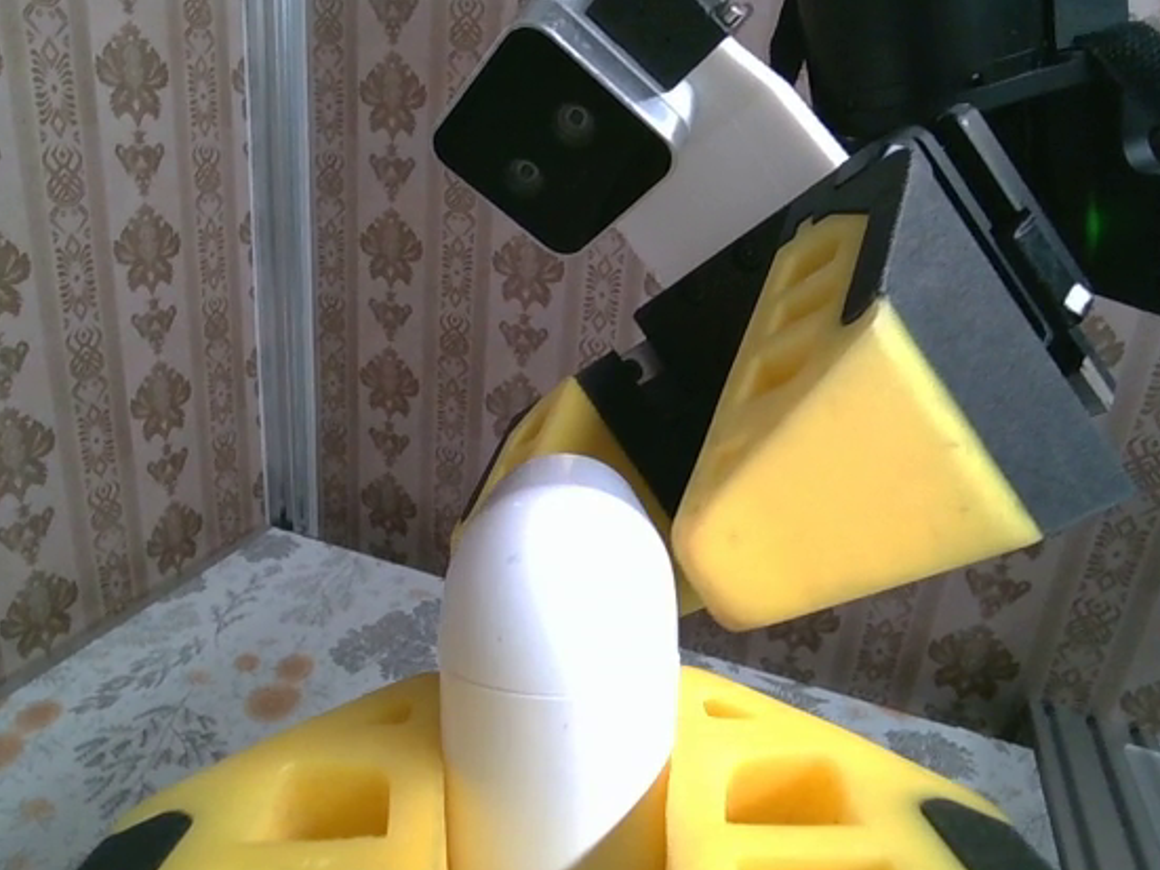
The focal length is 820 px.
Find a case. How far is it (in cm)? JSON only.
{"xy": [558, 677], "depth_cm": 6.3}
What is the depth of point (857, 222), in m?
0.12
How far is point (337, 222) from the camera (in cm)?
79.2
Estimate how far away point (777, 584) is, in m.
0.10
